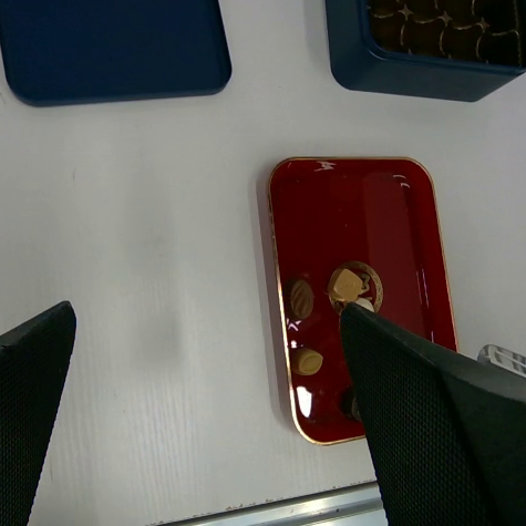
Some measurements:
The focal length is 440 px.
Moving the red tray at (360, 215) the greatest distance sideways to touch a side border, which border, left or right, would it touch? left
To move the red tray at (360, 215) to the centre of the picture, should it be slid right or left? left
